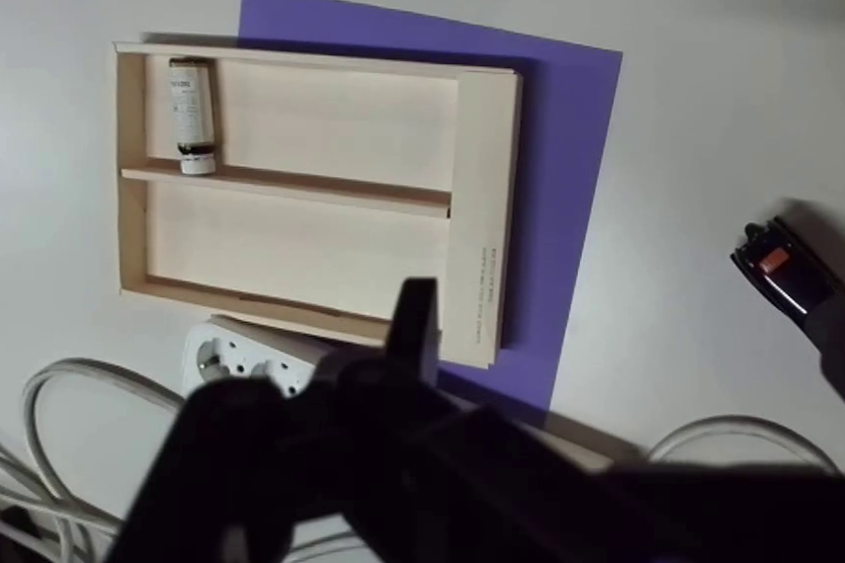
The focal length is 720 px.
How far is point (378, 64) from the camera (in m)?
0.46
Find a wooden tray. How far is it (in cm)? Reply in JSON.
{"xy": [485, 164], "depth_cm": 43.5}
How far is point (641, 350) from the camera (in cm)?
45.8
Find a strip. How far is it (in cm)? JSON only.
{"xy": [244, 359], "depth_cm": 51.0}
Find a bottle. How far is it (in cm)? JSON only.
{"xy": [192, 110], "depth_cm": 48.5}
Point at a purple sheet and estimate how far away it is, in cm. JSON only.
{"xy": [571, 193], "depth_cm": 45.0}
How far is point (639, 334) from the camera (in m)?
0.46
